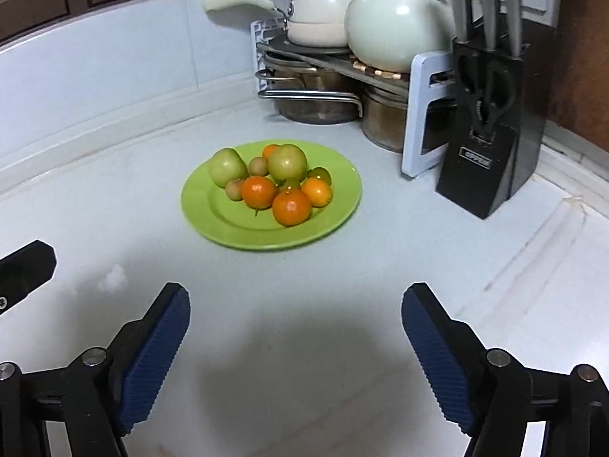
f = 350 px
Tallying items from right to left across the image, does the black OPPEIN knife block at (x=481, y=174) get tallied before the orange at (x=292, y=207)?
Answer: yes
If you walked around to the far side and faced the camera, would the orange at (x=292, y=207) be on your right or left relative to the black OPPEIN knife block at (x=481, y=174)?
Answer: right
